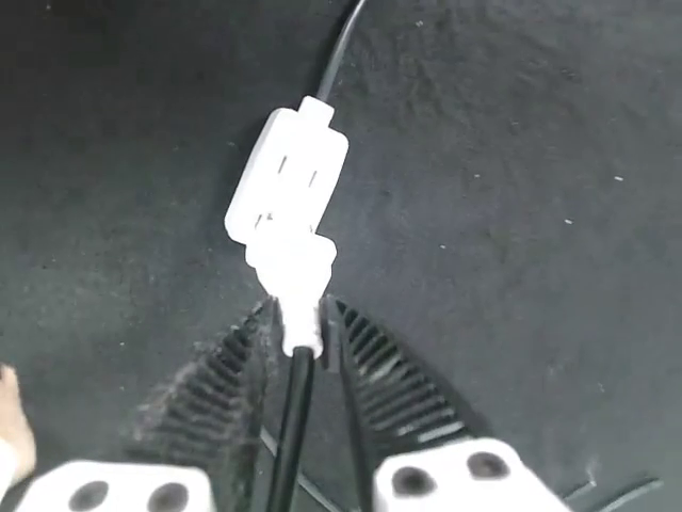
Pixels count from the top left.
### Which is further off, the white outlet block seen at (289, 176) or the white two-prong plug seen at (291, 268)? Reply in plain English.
When the white outlet block seen at (289, 176) and the white two-prong plug seen at (291, 268) are compared by camera distance, the farther is the white outlet block.

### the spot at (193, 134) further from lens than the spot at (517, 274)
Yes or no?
No.

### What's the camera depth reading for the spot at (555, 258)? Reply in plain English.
Looking through the camera, the spot at (555, 258) is about 23.6 cm away.

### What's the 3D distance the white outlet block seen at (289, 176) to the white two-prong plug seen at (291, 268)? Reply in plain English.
The distance separating the white outlet block seen at (289, 176) and the white two-prong plug seen at (291, 268) is roughly 4.9 cm.

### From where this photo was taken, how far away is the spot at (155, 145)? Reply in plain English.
In this image, the depth of the spot at (155, 145) is roughly 17.2 cm.

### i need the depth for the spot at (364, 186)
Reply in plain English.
In camera coordinates, the spot at (364, 186) has a depth of 19.7 cm.

